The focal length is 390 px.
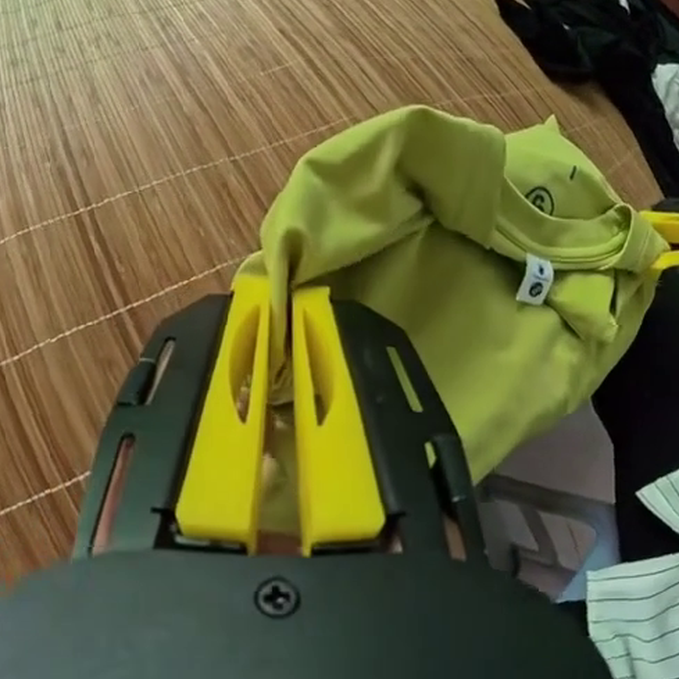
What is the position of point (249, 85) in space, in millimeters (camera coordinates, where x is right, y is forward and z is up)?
(-66, 259, 198)

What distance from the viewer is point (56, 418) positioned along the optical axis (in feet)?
0.55

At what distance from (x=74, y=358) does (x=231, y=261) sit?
4.21 inches

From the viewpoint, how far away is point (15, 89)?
0.602 feet

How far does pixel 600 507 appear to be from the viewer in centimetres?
54.8

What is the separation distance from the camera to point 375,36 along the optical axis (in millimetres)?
330

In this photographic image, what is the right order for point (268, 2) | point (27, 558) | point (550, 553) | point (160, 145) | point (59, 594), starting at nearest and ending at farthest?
point (59, 594), point (27, 558), point (160, 145), point (268, 2), point (550, 553)

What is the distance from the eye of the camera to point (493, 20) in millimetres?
458

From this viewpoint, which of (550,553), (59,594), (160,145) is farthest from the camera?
(550,553)

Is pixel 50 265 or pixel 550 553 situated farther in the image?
pixel 550 553

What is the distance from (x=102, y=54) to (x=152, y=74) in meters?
0.05

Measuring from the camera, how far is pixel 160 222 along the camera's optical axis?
0.696 ft

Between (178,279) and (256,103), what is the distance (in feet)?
0.51

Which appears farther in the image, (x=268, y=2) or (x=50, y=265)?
(x=268, y=2)

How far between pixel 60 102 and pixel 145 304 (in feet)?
0.57

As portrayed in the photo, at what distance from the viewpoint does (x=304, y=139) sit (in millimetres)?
262

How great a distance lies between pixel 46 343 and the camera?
0.565 feet

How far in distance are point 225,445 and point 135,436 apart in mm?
19

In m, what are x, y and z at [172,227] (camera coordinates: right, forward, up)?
(-0.100, 0.215, 0.067)

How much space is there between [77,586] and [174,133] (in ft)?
0.88

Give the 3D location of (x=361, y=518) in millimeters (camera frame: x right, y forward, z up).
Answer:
(5, 68, -33)

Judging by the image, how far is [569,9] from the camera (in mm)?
497

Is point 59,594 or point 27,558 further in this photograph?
point 27,558
